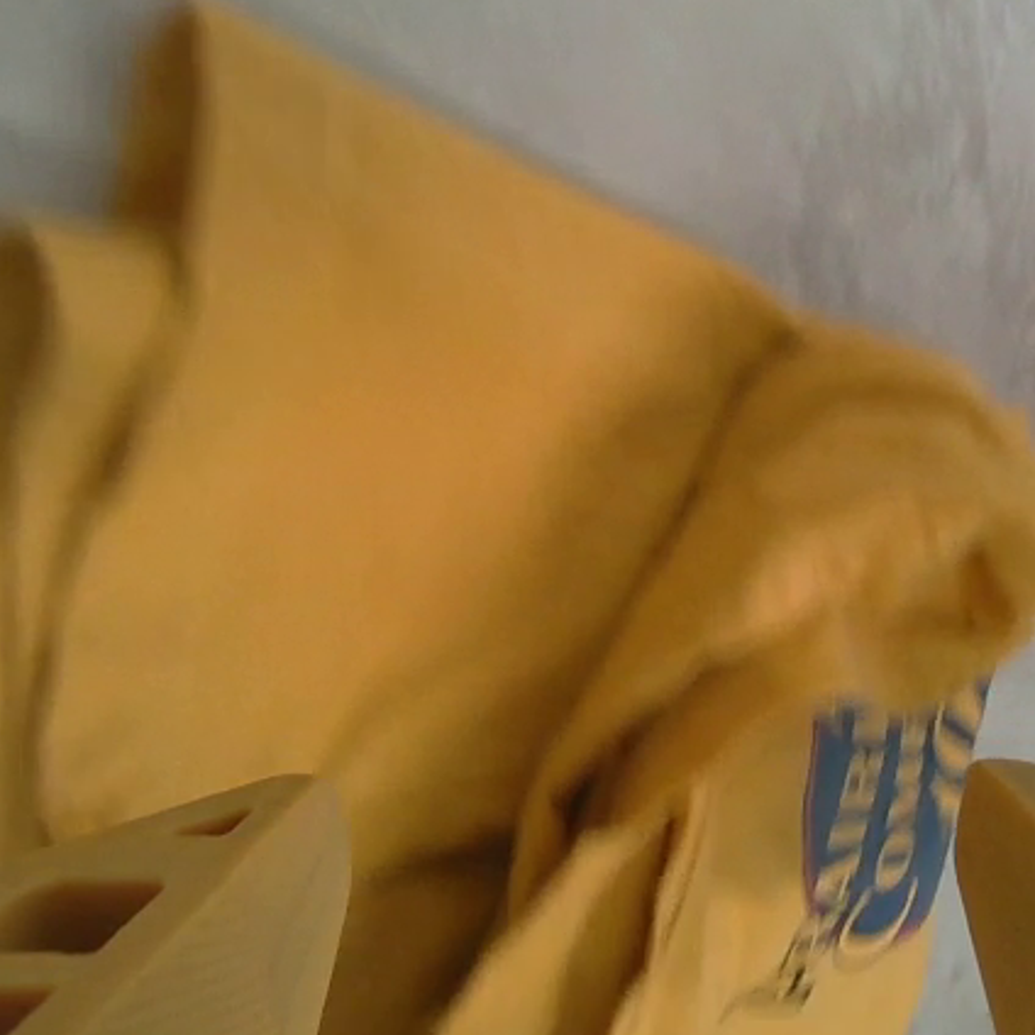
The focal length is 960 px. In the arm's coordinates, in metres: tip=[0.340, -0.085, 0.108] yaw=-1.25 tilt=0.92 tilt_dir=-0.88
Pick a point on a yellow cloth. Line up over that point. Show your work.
Yellow cloth: pixel (369, 465)
Spot straight below the gripper: (233, 627)
Error right in the image ≈ 0.025 m
Error up in the image ≈ 0.021 m
Image right, in the arm's axes = (cos(yaw), sin(yaw)) = (cos(-1.25), sin(-1.25)) = (0.315, -0.949)
Image up, in the arm's axes = (-sin(yaw), cos(yaw)) = (0.949, 0.315)
Move = error right · image right + error up · image up = 0.025 · (0.315, -0.949) + 0.021 · (0.949, 0.315) = (0.028, -0.017) m
New position = tip + move = (0.340, -0.085) + (0.028, -0.017) = (0.368, -0.102) m
Distance to move = √(0.028² + (-0.017)²) = 0.033 m
Lined up before moving (within 0.02 m)? 0.033 ≥ 0.02, so no
